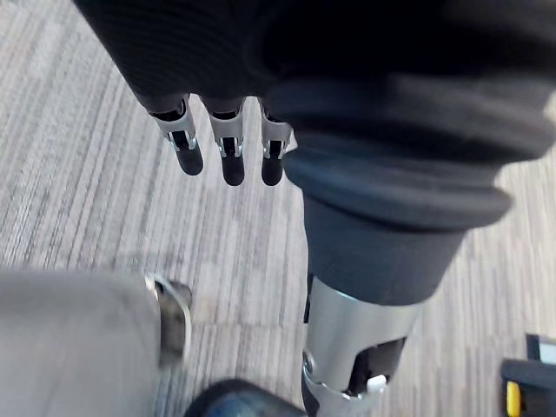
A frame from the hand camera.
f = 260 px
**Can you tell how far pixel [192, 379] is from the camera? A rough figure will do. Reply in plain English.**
In this image, the depth of pixel [192, 379] is roughly 41 cm.

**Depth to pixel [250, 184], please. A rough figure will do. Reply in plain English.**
The distance from the camera to pixel [250, 184] is 52 cm.

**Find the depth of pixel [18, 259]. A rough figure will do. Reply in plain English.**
Pixel [18, 259] sits 33 cm from the camera.

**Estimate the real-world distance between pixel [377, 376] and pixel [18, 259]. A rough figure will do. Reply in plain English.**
From pixel [377, 376] to pixel [18, 259] it is 44 cm.

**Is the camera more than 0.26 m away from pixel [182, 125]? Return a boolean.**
false

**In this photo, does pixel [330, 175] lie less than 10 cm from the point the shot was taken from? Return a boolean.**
true

